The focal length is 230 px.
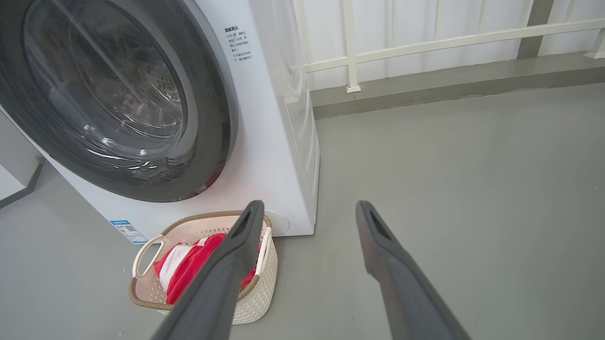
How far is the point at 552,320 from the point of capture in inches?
14.08

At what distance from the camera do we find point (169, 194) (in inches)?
19.72

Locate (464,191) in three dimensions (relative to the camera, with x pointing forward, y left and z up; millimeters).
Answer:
(619, -439, -62)

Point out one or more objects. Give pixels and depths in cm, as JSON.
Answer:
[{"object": "cream basket", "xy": [264, 276], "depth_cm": 44.1}, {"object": "white railing", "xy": [425, 47], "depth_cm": 107.2}, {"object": "white washing machine", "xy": [278, 156], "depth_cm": 45.9}]

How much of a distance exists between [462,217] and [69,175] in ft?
3.184

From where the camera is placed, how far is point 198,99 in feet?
1.160

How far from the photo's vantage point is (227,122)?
378mm

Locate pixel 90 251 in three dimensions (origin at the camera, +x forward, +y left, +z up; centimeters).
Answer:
(77.4, 72.7, -28.5)

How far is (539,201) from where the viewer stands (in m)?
0.542

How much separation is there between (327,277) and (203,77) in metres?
0.462

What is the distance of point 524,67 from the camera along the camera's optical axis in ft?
3.254

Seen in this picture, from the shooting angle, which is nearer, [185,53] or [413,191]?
[185,53]

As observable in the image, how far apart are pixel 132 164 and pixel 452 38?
1332mm

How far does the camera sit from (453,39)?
3.441 feet

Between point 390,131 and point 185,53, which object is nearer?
point 185,53

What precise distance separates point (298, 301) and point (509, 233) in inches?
19.13

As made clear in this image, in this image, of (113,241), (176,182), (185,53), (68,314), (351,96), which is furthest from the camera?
(351,96)

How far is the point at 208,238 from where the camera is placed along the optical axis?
1.787 ft
